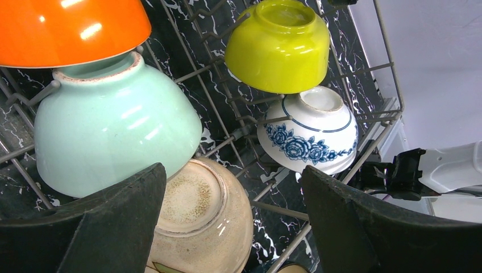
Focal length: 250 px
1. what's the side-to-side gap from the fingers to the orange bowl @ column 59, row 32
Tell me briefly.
0.096 metres left, roughly.
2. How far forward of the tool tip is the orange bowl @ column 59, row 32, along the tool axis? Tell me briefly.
About 0.050 metres along the axis.
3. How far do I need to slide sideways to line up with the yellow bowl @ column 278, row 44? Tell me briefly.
Best guess: 0.039 metres right.
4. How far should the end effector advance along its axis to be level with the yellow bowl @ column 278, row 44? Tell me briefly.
0.119 metres in the pointing direction.
